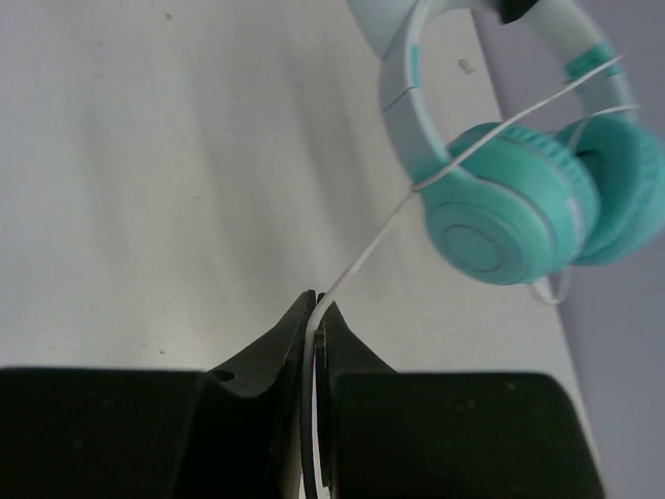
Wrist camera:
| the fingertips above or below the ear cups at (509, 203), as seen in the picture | below |
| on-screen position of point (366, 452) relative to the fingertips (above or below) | below |
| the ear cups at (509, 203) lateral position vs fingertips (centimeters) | right by 10 |
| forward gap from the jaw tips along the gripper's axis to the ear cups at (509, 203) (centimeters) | 7 |
